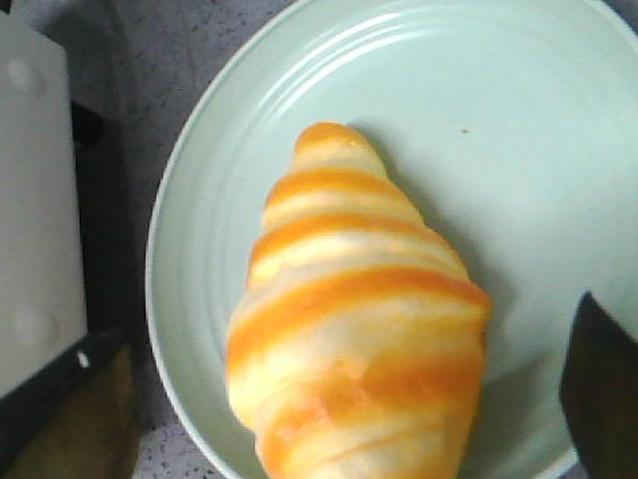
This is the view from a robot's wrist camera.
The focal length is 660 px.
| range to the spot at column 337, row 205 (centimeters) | 20.3 |
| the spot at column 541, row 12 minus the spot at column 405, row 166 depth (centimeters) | -3.2 |
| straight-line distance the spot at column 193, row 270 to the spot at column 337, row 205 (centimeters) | 9.5 |
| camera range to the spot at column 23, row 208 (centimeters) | 27.2 |
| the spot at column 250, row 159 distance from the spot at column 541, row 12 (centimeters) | 13.0 |
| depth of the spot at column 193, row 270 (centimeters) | 27.5 |
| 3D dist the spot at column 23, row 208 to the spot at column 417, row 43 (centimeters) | 17.0 |
